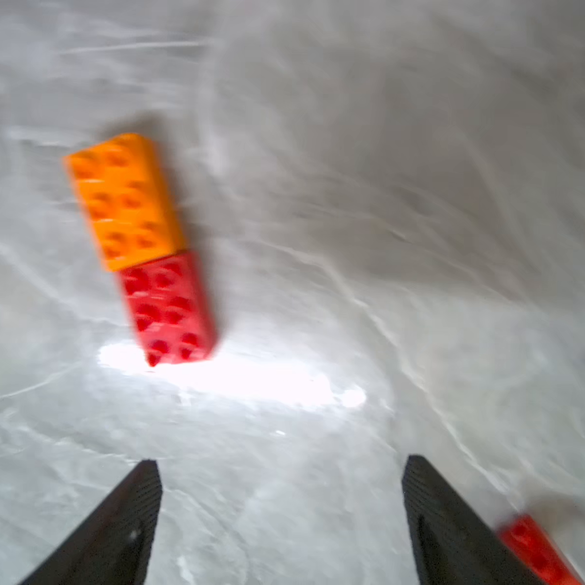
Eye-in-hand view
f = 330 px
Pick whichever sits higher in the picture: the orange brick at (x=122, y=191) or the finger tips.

the orange brick at (x=122, y=191)

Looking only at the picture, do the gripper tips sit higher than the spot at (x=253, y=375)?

no

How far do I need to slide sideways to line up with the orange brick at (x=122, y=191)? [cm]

6.5 centimetres to the left

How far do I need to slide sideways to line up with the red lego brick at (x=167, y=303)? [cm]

4.9 centimetres to the left

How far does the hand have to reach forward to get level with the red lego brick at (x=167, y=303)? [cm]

about 6.8 centimetres

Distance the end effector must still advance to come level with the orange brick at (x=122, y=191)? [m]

about 0.078 metres

